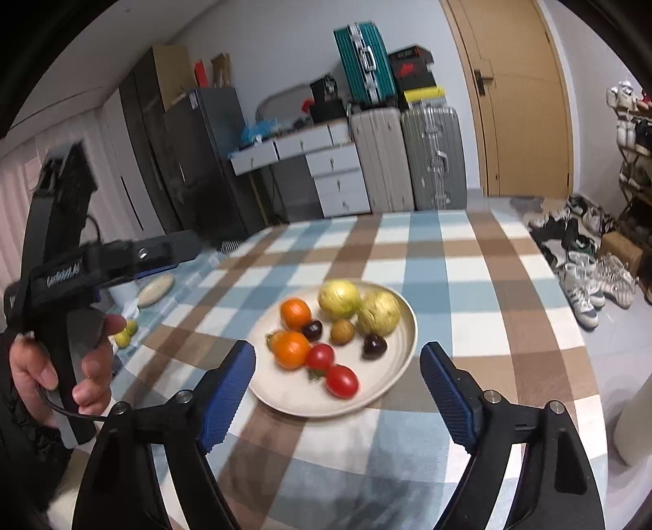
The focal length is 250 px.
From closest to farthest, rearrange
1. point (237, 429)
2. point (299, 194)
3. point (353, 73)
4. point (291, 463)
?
1. point (291, 463)
2. point (237, 429)
3. point (353, 73)
4. point (299, 194)

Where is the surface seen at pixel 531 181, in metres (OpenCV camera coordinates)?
(1.673, -0.870, 1.549)

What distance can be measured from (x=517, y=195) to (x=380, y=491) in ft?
7.697

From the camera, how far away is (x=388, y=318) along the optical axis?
254 mm

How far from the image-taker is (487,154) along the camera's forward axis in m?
1.572

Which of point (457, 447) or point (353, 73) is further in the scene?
point (353, 73)

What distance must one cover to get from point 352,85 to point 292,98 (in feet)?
2.382

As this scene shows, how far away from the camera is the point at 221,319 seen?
38.7 cm

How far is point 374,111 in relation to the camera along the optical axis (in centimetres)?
123.7

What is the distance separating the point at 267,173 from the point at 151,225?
175.5 centimetres

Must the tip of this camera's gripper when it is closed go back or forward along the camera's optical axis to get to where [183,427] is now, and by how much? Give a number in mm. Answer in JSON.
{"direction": "back", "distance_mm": 72}

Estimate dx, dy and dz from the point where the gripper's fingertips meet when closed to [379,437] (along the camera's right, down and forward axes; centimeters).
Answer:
(3.5, 9.8, 5.5)

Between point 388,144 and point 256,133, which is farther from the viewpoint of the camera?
point 256,133

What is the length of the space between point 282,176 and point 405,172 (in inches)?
46.33

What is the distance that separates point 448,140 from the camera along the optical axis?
1198 mm

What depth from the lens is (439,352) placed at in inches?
3.99

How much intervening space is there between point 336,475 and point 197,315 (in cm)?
37.8

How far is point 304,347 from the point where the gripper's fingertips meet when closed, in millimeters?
135

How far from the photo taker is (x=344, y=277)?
406 mm

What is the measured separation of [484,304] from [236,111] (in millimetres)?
2421

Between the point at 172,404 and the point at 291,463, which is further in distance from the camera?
the point at 291,463

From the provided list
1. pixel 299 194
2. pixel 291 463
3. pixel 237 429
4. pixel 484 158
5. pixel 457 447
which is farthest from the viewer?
pixel 299 194

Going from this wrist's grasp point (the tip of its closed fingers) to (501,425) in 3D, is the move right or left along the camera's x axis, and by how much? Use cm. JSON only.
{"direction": "right", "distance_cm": 5.0}

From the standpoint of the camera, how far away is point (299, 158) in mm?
1978

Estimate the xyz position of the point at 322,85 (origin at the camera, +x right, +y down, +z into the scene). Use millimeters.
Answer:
(-102, -1259, 1238)

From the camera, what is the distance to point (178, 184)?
194.5 cm

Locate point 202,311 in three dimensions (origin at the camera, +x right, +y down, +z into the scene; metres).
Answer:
(-0.260, 0.056, 0.427)
